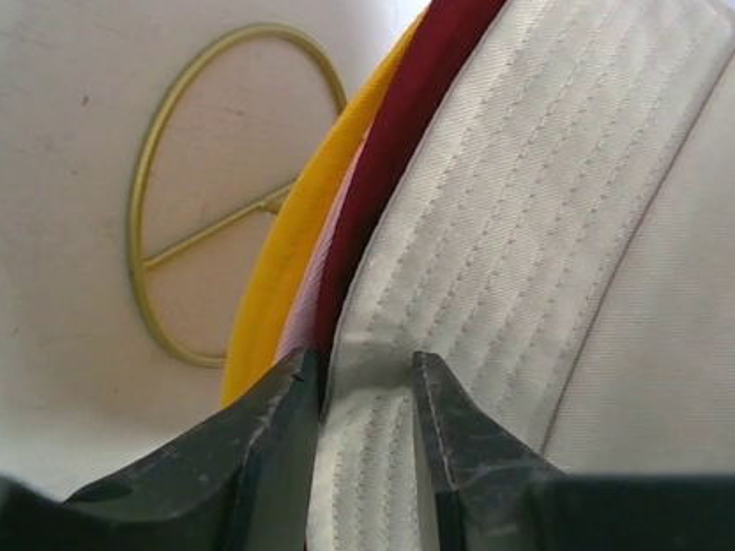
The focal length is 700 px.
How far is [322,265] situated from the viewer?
137 mm

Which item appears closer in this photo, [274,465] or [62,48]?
[274,465]

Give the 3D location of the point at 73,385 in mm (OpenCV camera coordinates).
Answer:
(-99, 37, 235)

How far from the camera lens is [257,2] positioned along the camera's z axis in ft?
0.866

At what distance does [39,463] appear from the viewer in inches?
9.14

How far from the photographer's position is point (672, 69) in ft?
0.503

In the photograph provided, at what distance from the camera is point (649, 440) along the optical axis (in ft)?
0.447

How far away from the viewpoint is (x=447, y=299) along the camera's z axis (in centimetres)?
13.9

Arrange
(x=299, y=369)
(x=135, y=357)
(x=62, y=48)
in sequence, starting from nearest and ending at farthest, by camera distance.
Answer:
(x=299, y=369)
(x=62, y=48)
(x=135, y=357)

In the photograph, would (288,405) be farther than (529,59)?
No

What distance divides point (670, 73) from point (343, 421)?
105 mm

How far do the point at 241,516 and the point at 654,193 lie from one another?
0.113 meters

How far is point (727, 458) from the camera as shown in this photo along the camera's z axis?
0.433 ft

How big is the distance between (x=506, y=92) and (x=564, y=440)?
2.81 inches

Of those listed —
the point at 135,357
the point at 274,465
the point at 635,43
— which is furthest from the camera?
the point at 135,357

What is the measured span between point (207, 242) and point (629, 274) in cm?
17.7

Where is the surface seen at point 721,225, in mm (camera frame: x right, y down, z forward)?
(75, -11, 145)

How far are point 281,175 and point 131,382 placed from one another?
4.28 inches

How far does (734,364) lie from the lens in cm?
13.5

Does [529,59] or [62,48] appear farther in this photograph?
[62,48]

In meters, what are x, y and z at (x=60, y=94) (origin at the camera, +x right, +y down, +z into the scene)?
(-0.088, -0.052, 0.202)

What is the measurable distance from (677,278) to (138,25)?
17.5 centimetres

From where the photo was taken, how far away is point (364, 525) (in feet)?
0.499
